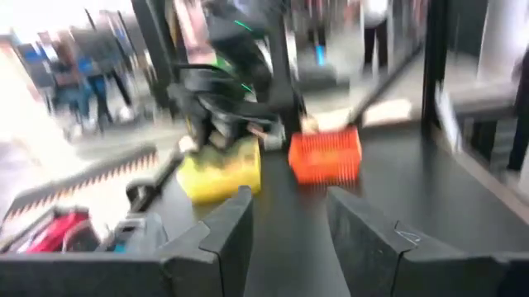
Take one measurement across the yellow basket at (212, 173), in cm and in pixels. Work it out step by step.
Physical size: about 18.5 cm
Edge pixels: (178, 181), (259, 164)
Size in the image = sqrt((259 - 178)^2 + (181 - 164)^2) = 83 px
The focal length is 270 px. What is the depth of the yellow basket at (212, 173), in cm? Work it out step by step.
Depth = focal length * physical size / size in the image = 270 * 18.5 / 83 = 60.2 cm
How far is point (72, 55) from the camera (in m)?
3.953
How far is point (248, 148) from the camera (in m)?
0.699
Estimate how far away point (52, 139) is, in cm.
435.8
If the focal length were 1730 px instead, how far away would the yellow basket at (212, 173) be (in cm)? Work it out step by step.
Depth = focal length * physical size / size in the image = 1730 * 18.5 / 83 = 385.6 cm
